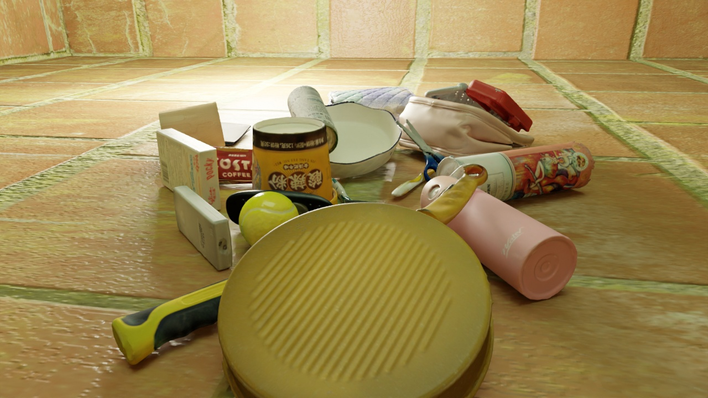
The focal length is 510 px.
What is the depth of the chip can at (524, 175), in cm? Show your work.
Opposite edges: (436, 175), (592, 157)
Real span parallel to the image plane ≈ 21.6 cm
Span in pixels = √((592 - 436)² + (175 - 157)²) = 157 px
Depth = focal length × real span / span in pixels = 510 × 21.6 / 157 = 70.2 cm
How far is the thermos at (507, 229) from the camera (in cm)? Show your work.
Opposite edges: (420, 197), (569, 279)
Real span parallel to the image plane ≈ 18.0 cm
Span in pixels = √((569 - 420)² + (279 - 197)²) = 170 px
Depth = focal length × real span / span in pixels = 510 × 18.0 / 170 = 54.0 cm
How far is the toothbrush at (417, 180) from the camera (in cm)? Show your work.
Opposite edges: (391, 195), (436, 166)
Real span parallel to the image plane ≈ 8.1 cm
Span in pixels = √((436 - 391)² + (195 - 166)²) = 54 px
Depth = focal length × real span / span in pixels = 510 × 8.1 / 54 = 76.5 cm
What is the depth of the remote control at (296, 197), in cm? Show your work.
Opposite edges: (228, 216), (328, 201)
Real span parallel to the image plane ≈ 12.1 cm
Span in pixels = √((328 - 228)² + (216 - 201)²) = 101 px
Depth = focal length × real span / span in pixels = 510 × 12.1 / 101 = 61.1 cm
